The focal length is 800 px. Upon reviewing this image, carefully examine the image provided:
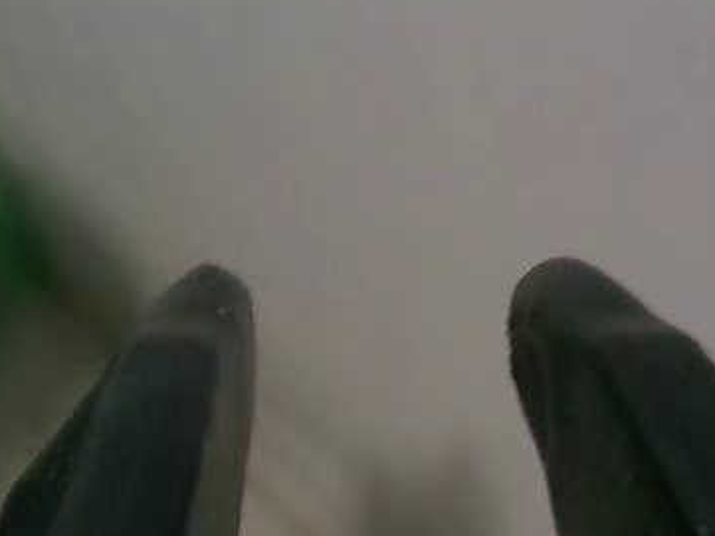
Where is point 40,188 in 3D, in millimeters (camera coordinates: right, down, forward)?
(-329, -82, 823)

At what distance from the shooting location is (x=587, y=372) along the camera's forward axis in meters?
0.076

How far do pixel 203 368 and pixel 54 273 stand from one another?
35.02 inches

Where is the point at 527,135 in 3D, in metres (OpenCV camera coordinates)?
(0.044, -0.035, 0.212)

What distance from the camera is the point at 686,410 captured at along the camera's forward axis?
0.224 ft

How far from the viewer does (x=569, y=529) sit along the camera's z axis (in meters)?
0.084

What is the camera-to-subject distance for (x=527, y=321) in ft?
0.309

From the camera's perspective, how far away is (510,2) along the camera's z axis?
7.40 inches

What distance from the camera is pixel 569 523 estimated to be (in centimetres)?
8.4

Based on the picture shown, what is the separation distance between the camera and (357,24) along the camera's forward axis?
0.237 metres

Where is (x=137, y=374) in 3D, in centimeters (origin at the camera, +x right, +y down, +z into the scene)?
(-1.9, 0.9, 7.0)

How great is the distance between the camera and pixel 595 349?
7.7 cm

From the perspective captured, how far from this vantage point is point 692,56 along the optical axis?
0.531 feet
